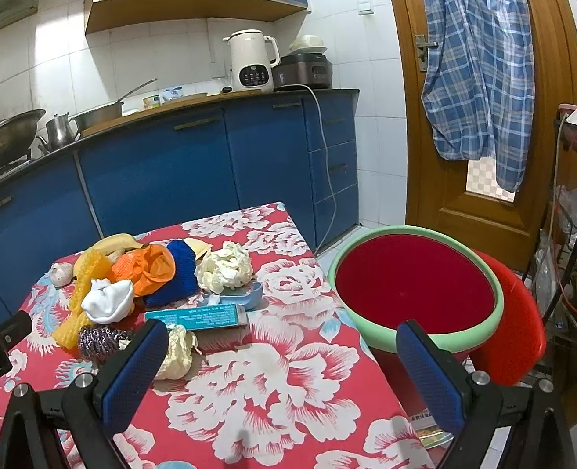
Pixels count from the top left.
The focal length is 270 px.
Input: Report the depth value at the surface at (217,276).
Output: About 29.4 centimeters
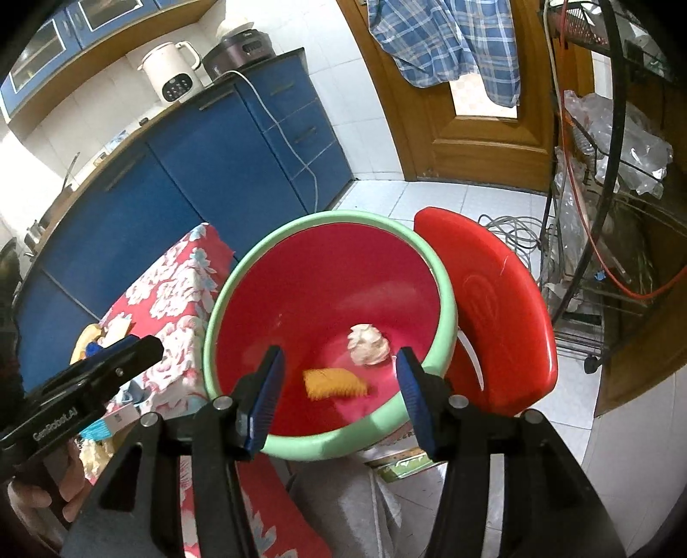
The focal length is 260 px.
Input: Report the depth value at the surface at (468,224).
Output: About 27.1 centimeters
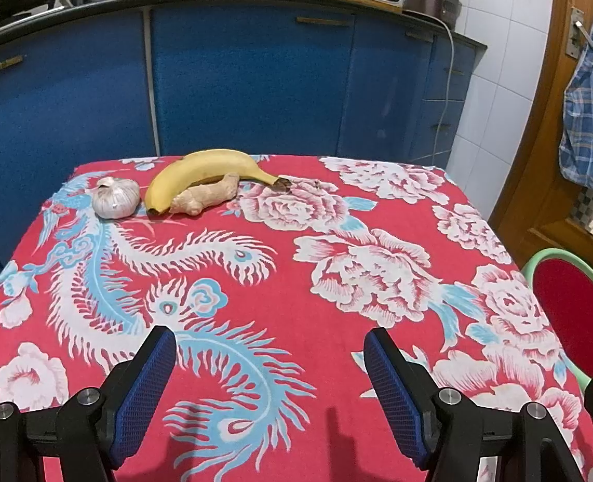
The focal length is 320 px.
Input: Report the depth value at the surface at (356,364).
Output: About 20.7 centimeters
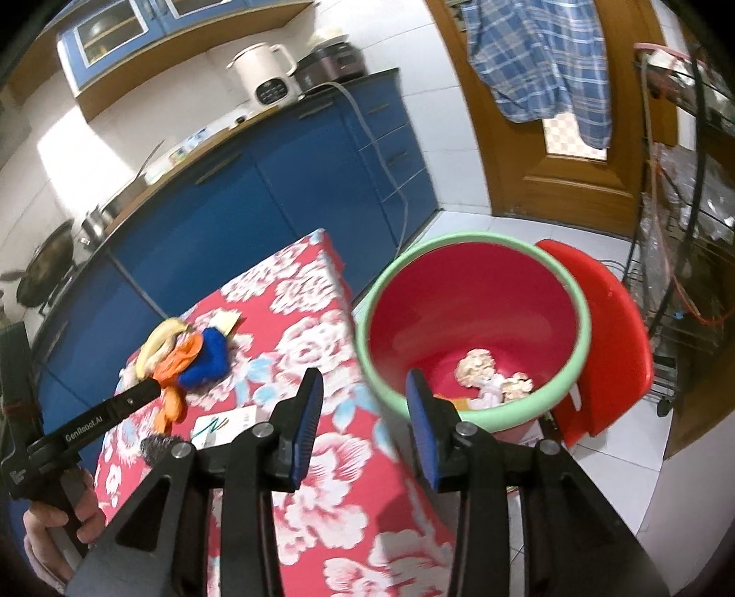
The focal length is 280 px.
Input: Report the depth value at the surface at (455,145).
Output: About 107.0 centimeters
